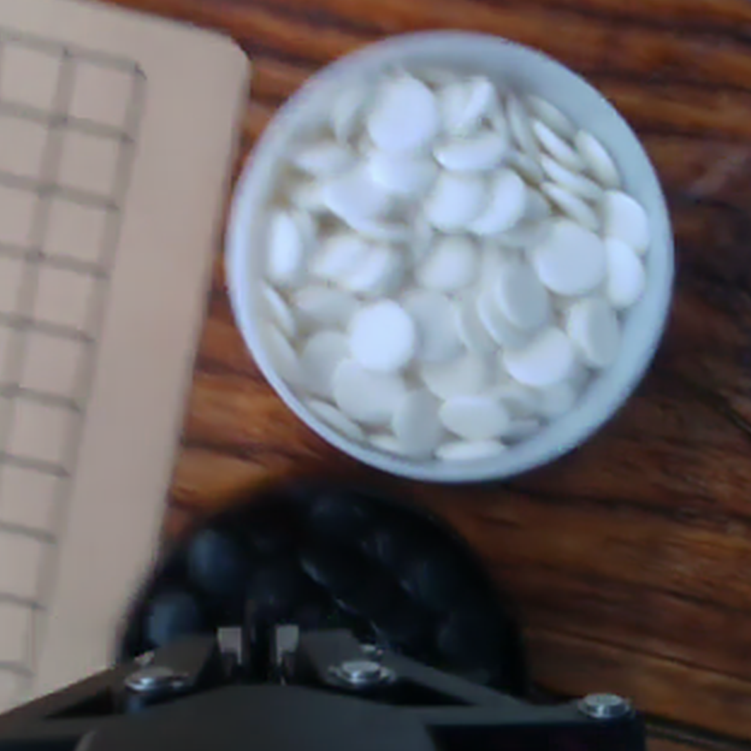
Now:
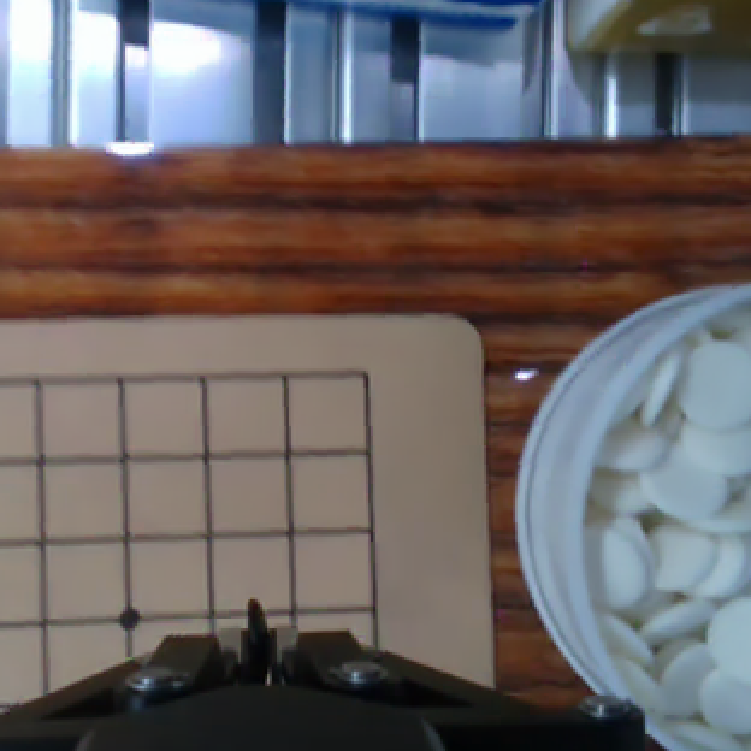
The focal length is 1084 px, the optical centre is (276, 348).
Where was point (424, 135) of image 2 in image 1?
out of view
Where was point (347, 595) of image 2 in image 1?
[82, 254]
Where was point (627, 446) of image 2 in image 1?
[313, 149]
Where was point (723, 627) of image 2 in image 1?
[362, 324]
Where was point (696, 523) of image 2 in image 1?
[356, 225]
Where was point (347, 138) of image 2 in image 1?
out of view
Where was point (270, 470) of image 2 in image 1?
[36, 135]
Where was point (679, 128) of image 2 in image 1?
out of view
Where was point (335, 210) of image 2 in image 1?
out of view
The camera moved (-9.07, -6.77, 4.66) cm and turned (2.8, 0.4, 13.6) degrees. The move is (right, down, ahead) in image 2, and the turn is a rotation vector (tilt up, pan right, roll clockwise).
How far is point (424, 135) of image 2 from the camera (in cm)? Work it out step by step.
Same point in image 1: out of view, so can't triangulate
Estimated depth ≈ 31.8 cm
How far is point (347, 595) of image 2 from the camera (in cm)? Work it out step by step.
Same point in image 1: (82, 254)
Lens distortion: small
With the camera's turn undone = (82, 254) rotated by (-2.8, -0.4, -13.6) degrees = (64, 356)
Parallax in x = 64 - 347 = -283 px
Pixels from centre = 64 - 276 = -212 px
Depth = (focal length × move right - pixels from centre × move ahead) / parallax = (1084 × (-9.07) - (-212) × 4.66) / (-283) = (-9831.88 - (-987.92)) / (-283) = -8843.96 / (-283) = 31.3 cm
